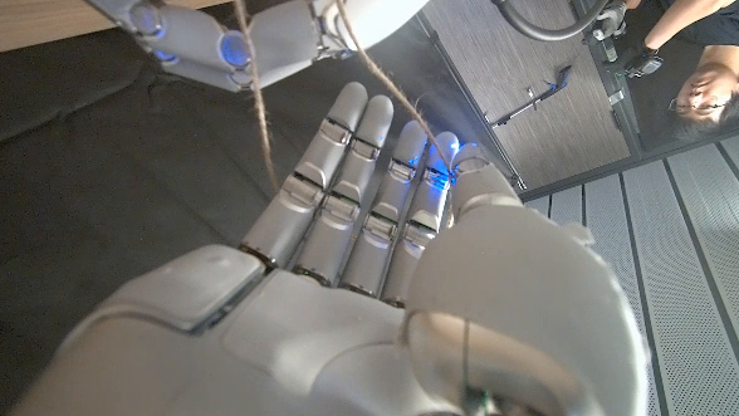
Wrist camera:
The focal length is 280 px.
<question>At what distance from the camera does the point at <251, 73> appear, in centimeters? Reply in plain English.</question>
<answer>The point at <251, 73> lies at roughly 13.2cm from the camera.</answer>
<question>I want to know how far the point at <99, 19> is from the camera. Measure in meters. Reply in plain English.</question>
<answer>In camera coordinates, the point at <99, 19> has a depth of 0.390m.</answer>
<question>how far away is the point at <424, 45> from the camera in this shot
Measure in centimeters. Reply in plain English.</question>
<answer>In camera coordinates, the point at <424, 45> has a depth of 94.2cm.</answer>
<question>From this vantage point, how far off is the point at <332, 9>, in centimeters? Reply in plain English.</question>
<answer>The point at <332, 9> lies at roughly 13.2cm from the camera.</answer>
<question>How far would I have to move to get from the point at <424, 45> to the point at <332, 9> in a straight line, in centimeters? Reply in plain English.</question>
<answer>The straight-line distance between the point at <424, 45> and the point at <332, 9> is 92.6cm.</answer>
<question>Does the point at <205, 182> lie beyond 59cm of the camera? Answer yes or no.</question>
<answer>No</answer>
